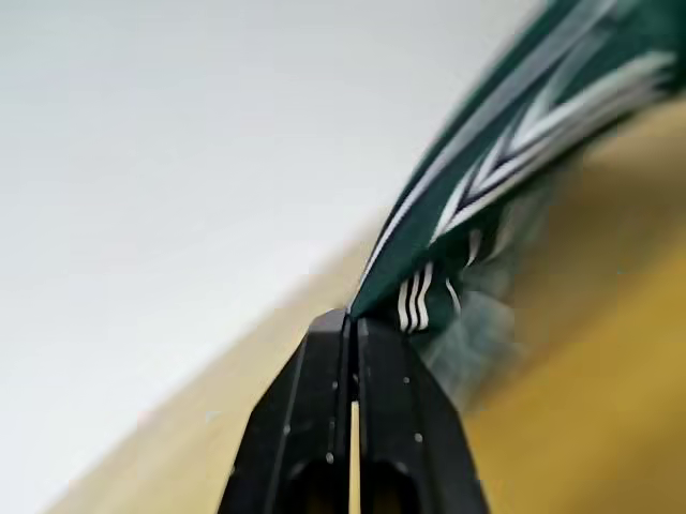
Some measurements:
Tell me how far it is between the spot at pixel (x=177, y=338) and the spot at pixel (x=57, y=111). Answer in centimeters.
35.5 centimeters
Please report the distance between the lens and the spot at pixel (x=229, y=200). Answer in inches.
20.3 inches
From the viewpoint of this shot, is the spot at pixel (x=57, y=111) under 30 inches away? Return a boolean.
true
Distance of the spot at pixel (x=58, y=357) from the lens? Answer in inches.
18.9 inches
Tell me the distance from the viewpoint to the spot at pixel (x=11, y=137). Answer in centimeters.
42.2 centimeters
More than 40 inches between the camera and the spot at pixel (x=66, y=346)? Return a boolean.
false
